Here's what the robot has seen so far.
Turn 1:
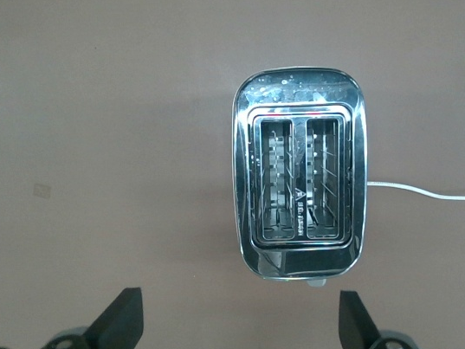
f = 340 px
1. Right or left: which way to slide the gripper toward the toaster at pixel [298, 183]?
right
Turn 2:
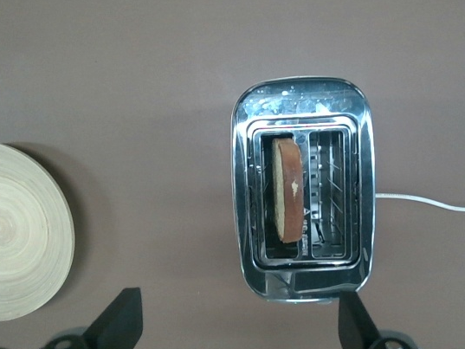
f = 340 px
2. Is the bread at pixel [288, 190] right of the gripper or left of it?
right
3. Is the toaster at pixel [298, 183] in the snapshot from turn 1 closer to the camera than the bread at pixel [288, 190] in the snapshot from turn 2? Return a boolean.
false
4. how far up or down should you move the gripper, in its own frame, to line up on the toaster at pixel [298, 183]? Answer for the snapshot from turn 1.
up by 1.0 in
